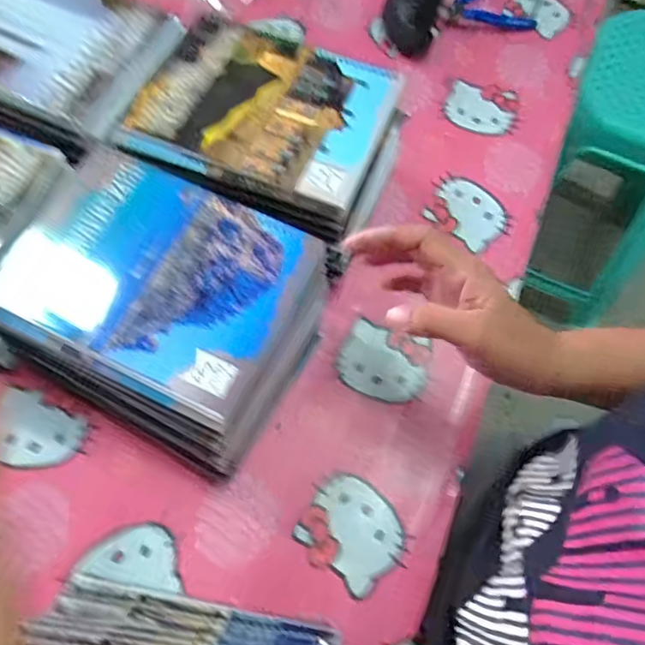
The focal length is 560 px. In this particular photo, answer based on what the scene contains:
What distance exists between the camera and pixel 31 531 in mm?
452

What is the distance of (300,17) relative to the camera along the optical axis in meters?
0.672

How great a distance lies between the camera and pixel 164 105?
1.526 ft

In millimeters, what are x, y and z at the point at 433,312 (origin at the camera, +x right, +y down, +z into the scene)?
(65, -6, 323)

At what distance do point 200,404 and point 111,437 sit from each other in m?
0.153

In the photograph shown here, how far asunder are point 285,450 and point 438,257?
0.728 ft

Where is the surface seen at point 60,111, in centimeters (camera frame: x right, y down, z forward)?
(-22.1, -17.8, 47.7)

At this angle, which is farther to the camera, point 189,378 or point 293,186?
point 293,186

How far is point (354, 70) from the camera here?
1.576ft

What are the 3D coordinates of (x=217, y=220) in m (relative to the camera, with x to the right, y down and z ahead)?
(-0.079, -0.076, 0.422)

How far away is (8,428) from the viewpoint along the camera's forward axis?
47.9 centimetres

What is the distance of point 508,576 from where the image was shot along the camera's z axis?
1.027ft

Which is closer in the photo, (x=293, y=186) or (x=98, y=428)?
(x=293, y=186)

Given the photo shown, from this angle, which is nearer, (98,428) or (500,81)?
(98,428)

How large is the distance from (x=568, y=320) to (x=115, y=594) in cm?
125.7

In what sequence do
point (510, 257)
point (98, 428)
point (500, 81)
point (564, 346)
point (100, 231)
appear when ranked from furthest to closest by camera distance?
point (500, 81)
point (510, 257)
point (98, 428)
point (100, 231)
point (564, 346)

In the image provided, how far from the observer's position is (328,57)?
480 millimetres

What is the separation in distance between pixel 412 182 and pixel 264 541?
14.19 inches

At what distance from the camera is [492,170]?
1.894ft

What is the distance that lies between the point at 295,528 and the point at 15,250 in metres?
0.296

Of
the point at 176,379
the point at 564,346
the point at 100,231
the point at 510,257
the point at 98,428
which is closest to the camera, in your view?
the point at 564,346

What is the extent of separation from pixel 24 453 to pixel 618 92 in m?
1.076

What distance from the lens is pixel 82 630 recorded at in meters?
0.375
